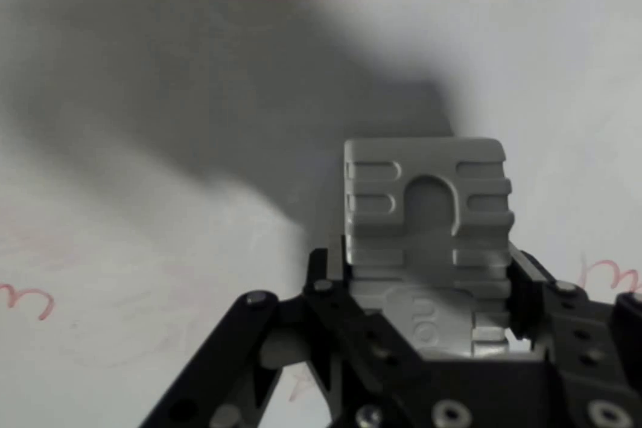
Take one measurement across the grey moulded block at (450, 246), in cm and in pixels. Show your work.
Physical size ≈ 5.5 cm
Edges: (346, 246), (510, 246)
Apparent size = 510 − 346 = 164 px
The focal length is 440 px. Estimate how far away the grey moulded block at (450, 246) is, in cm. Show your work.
Distance = focal length × physical size ÷ apparent size = 440 × 5.5 ÷ 164 = 14.8 cm
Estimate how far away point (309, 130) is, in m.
0.188
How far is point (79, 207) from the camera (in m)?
0.185
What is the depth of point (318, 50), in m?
0.182
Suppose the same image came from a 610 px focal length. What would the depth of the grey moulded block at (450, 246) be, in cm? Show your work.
Distance = focal length × physical size ÷ apparent size = 610 × 5.5 ÷ 164 = 20.5 cm
